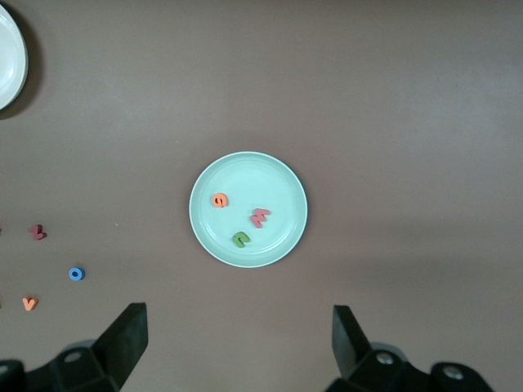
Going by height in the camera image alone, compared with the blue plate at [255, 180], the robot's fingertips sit lower.
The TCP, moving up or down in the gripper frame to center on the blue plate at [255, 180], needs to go 4 cm up.
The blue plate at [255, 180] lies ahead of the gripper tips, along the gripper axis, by 39 cm.
